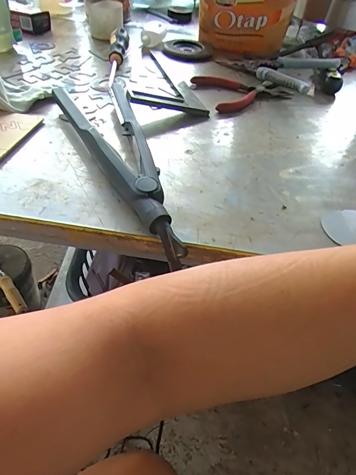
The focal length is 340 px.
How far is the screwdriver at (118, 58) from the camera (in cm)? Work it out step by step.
Opposite edges: (116, 29), (111, 87)
Real size across the view ≈ 9.7 cm
Size in pixels = √((116 − 111)² + (87 − 29)²) = 58 px
Depth = focal length × real size / size in pixels = 340 × 9.7 / 58 = 56.9 cm
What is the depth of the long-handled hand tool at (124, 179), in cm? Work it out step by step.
Opposite edges: (61, 87), (182, 268)
Real size across the view ≈ 22.2 cm
Size in pixels = √((182 − 61)² + (268 − 87)²) = 218 px
Depth = focal length × real size / size in pixels = 340 × 22.2 / 218 = 34.6 cm
